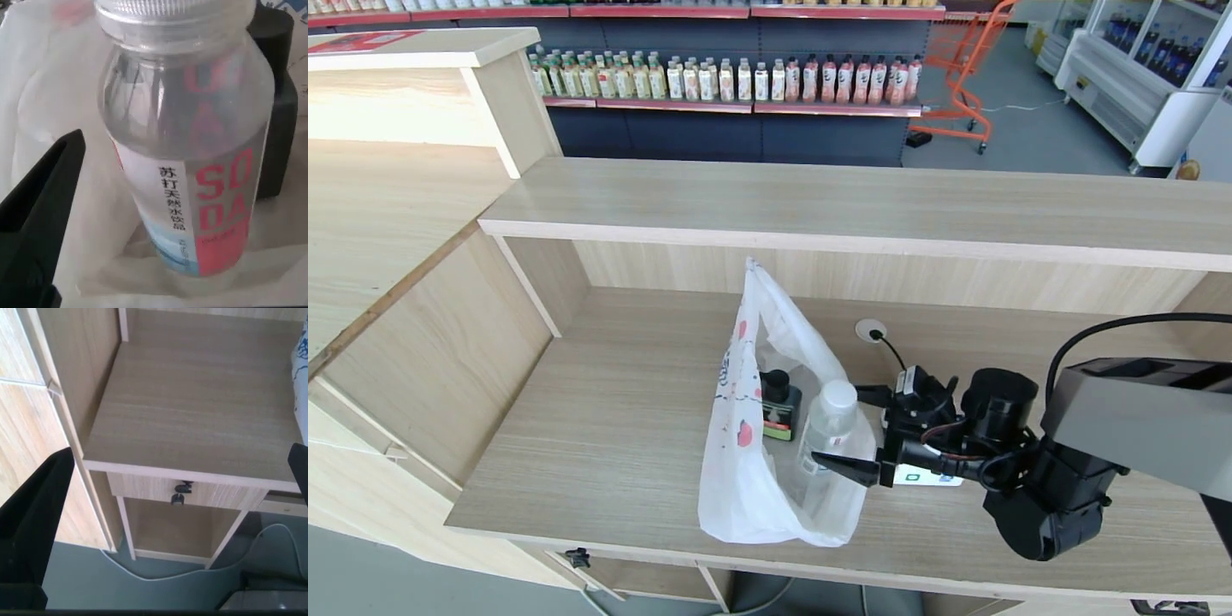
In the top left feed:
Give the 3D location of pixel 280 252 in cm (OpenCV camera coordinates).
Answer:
(8.7, 6.7, 19.9)

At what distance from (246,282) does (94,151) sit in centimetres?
13.2

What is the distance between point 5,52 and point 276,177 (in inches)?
7.37

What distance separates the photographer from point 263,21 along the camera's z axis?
153mm

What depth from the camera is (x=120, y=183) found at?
223 mm

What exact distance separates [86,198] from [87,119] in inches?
2.14

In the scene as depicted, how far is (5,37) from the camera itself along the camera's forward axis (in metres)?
0.175

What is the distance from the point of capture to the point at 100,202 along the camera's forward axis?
214mm

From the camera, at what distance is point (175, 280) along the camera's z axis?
0.649 ft

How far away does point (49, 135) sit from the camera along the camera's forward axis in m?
0.182

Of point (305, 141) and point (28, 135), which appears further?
point (305, 141)

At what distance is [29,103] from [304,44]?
0.221 m

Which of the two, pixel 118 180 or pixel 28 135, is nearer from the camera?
pixel 28 135

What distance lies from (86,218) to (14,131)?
0.072m

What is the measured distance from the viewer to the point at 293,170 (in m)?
0.235

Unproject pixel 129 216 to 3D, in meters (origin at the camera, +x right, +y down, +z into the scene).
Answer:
(-0.017, 0.046, 0.224)

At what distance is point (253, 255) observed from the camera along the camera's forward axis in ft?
0.659

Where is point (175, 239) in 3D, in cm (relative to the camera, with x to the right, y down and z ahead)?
(1.1, 4.2, 14.9)

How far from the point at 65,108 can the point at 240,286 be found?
0.157 metres

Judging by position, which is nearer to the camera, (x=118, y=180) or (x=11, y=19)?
(x=11, y=19)

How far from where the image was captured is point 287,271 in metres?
0.190
